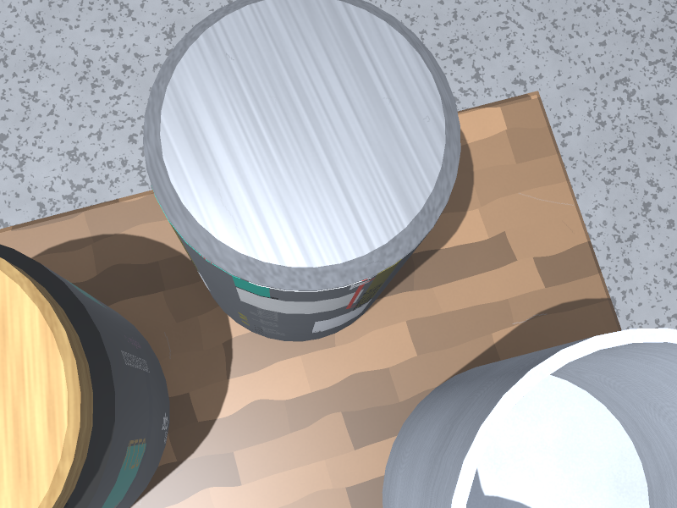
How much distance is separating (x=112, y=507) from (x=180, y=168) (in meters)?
0.10

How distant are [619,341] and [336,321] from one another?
0.279ft

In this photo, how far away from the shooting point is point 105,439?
0.18 meters

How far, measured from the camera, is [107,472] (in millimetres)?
183

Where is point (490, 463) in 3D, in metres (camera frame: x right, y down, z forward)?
(0.050, 0.069, 0.274)

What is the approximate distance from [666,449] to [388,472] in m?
0.09

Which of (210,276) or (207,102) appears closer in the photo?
(207,102)

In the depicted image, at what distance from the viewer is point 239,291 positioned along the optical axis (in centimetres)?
18.7

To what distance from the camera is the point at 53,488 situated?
159 mm

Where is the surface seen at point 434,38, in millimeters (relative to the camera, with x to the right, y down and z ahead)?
(149, -335, 1293)

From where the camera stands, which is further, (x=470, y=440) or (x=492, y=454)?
(x=492, y=454)

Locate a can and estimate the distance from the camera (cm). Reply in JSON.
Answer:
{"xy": [300, 157], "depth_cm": 16.7}

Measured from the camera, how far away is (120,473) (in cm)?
20.0

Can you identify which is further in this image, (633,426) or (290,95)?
(633,426)

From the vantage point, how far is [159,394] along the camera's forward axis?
0.819ft

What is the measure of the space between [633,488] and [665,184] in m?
1.09

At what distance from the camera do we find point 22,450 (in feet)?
0.52

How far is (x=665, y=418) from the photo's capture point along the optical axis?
244 mm
